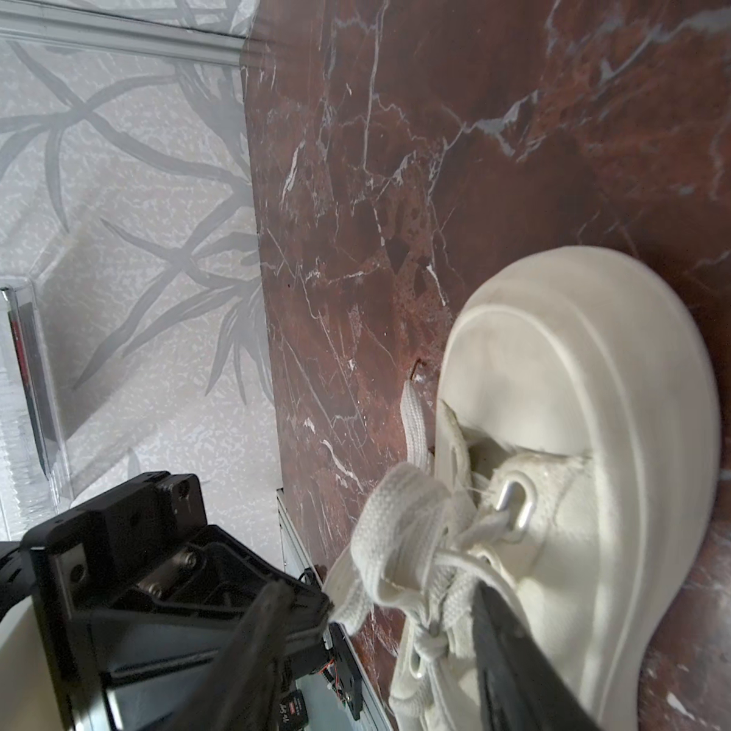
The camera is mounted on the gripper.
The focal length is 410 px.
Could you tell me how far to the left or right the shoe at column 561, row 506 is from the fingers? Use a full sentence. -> Taken left-right from the claw, the shoe at column 561, row 506 is located 0.055m right.
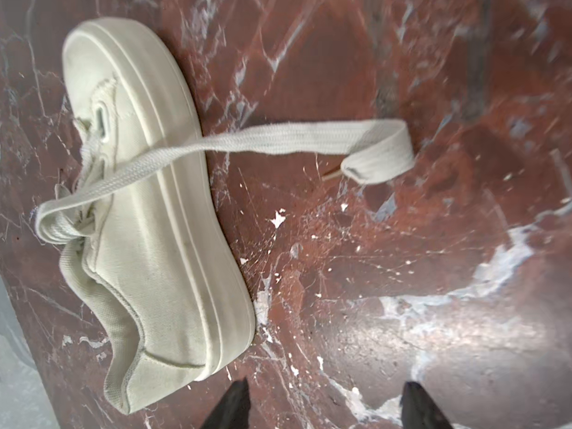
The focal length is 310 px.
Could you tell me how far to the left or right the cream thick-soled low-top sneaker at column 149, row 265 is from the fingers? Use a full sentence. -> Taken left-right from the claw, the cream thick-soled low-top sneaker at column 149, row 265 is located 0.105m left.
